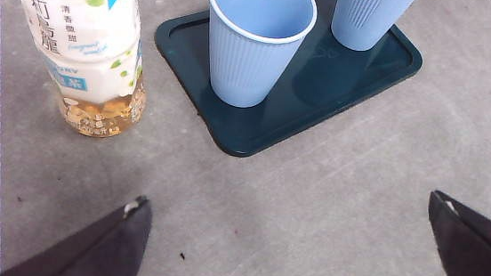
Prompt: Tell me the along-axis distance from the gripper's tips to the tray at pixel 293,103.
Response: ~26.8 centimeters.

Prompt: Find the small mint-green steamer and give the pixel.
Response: No small mint-green steamer in this image.

